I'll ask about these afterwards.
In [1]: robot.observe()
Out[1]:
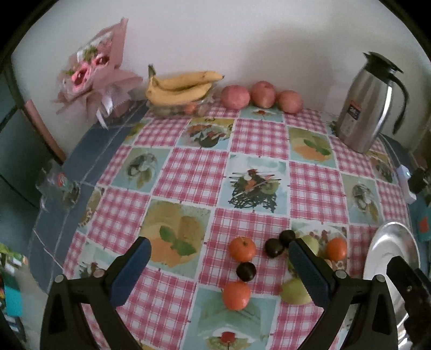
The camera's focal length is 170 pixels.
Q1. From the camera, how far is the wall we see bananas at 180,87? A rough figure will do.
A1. 380 mm

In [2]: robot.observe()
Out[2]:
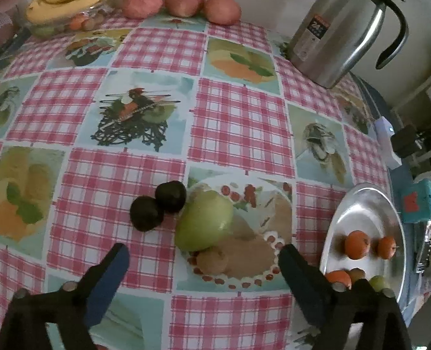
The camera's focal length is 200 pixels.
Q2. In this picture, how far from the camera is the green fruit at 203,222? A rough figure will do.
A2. 141 mm

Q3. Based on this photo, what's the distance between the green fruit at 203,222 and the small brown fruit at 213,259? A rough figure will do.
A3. 32 mm

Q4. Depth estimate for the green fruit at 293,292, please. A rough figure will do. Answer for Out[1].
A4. 163 mm

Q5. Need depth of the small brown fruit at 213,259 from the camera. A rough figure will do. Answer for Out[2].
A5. 145 mm

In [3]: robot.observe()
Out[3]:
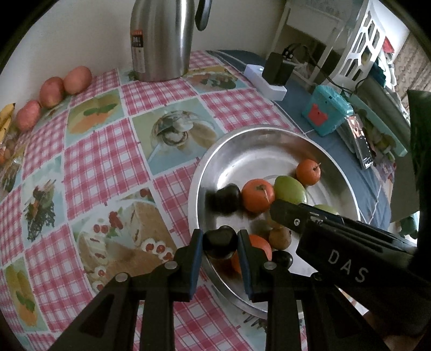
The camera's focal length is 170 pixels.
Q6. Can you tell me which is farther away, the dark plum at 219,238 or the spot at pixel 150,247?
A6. the spot at pixel 150,247

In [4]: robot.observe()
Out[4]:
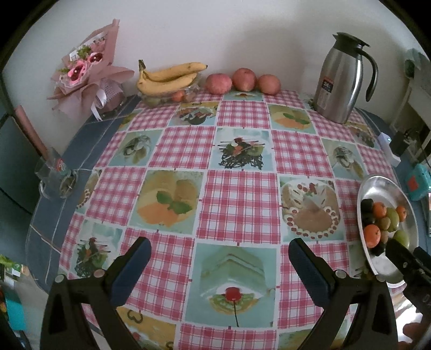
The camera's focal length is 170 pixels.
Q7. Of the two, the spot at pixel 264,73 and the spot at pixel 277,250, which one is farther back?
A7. the spot at pixel 264,73

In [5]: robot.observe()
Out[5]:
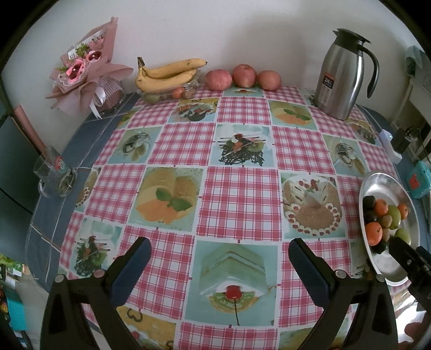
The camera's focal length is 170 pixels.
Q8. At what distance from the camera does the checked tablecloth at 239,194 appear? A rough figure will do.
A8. 256 mm

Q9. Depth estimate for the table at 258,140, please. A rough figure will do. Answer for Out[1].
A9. 340 mm

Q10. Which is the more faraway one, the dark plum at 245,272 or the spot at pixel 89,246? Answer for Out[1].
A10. the spot at pixel 89,246

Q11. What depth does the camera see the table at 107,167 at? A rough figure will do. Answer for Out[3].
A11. 173 mm

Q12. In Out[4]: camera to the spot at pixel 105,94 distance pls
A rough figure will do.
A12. 351 mm

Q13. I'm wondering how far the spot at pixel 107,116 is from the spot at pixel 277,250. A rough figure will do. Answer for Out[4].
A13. 644 mm

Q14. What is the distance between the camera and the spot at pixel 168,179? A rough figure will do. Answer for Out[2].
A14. 180 mm

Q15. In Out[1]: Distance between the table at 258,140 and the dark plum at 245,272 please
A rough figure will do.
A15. 264 mm

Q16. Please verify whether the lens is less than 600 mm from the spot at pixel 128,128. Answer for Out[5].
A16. yep

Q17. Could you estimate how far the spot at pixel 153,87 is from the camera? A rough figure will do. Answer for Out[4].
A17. 378 mm

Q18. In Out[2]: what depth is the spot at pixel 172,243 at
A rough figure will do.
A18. 160 mm

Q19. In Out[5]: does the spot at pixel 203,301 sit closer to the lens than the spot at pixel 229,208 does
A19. yep

